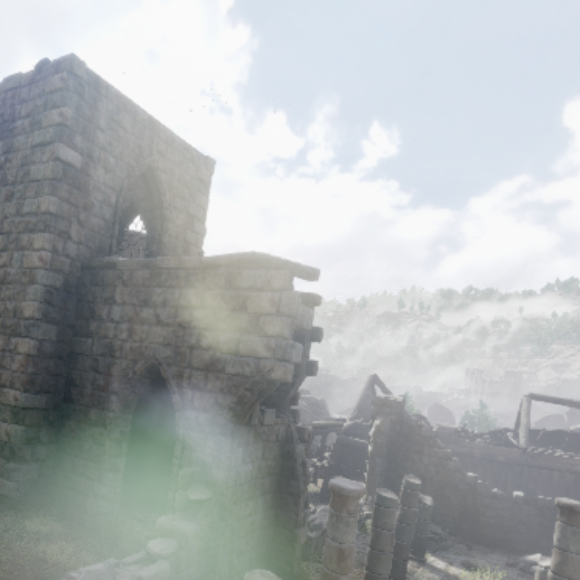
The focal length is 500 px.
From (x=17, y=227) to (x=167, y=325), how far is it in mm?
4764

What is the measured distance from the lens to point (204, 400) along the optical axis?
9665 mm

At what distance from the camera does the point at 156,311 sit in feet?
35.0

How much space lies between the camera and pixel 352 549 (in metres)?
8.12

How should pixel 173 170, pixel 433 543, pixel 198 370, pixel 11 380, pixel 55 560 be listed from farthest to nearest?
pixel 433 543
pixel 173 170
pixel 11 380
pixel 198 370
pixel 55 560

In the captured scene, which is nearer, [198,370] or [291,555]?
[198,370]

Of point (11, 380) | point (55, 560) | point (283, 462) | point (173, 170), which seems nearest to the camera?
point (55, 560)

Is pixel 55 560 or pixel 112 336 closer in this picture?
pixel 55 560

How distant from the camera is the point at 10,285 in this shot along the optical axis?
11.4m

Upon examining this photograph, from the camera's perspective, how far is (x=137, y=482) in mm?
13764

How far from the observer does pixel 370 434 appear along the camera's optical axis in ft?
75.3

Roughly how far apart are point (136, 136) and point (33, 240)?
430 cm

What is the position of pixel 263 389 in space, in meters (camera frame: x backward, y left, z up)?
(-9.26, 0.53, -1.89)

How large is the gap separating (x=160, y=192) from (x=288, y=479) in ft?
29.0

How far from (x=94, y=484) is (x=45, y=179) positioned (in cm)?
722

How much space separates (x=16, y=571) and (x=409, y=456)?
19.1 m

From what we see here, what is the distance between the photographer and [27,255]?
11198 mm

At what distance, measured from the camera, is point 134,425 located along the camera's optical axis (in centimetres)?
1367

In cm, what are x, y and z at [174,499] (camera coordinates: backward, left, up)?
(-939, 233, -426)

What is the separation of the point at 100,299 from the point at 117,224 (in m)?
2.49

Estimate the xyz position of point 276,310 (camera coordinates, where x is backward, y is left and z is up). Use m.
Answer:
(-9.41, 0.31, -0.41)

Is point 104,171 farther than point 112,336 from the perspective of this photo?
Yes

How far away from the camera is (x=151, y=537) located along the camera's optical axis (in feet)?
36.4
